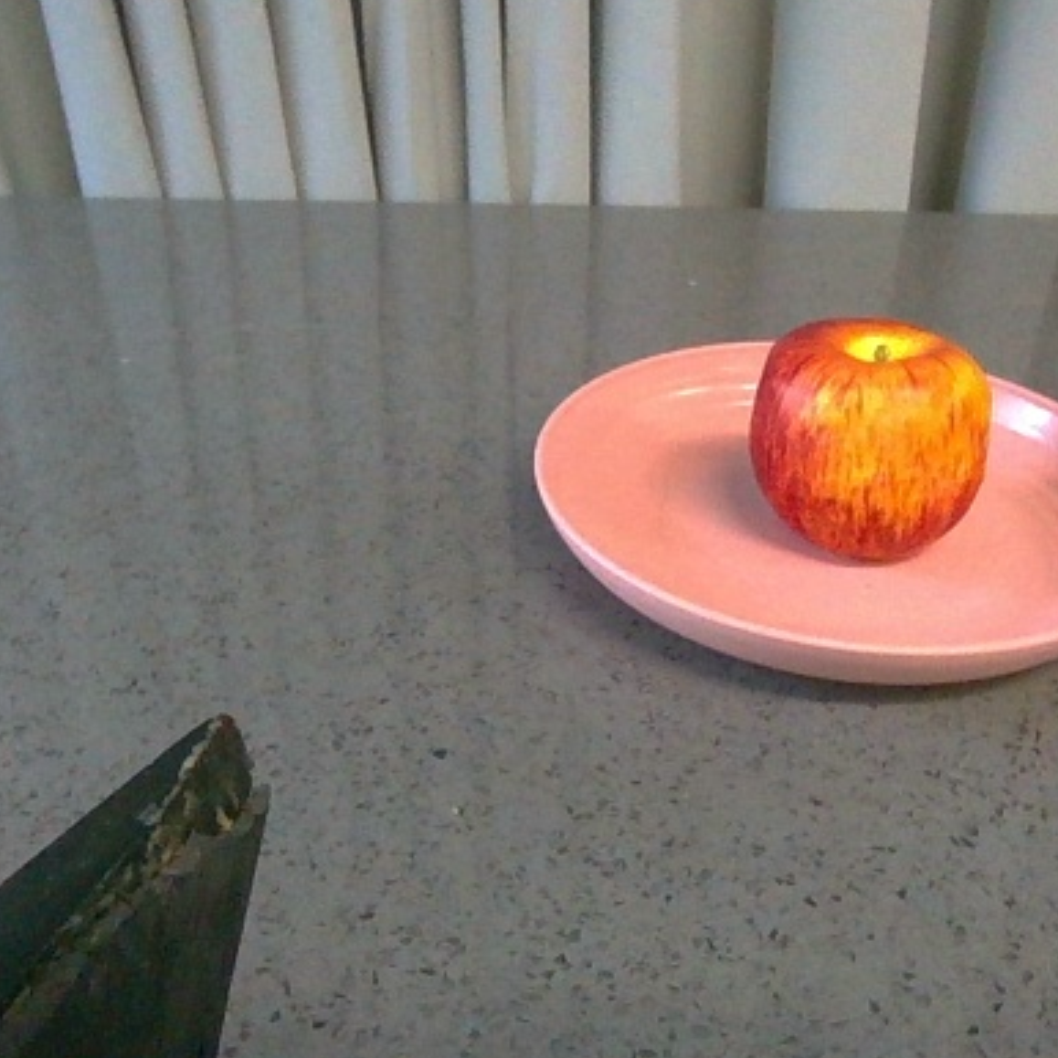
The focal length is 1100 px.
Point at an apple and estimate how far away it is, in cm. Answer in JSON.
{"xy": [867, 437], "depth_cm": 30.3}
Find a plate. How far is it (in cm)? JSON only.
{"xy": [664, 489], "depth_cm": 37.4}
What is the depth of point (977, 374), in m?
0.32
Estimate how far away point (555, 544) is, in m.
0.35
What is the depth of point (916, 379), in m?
0.31
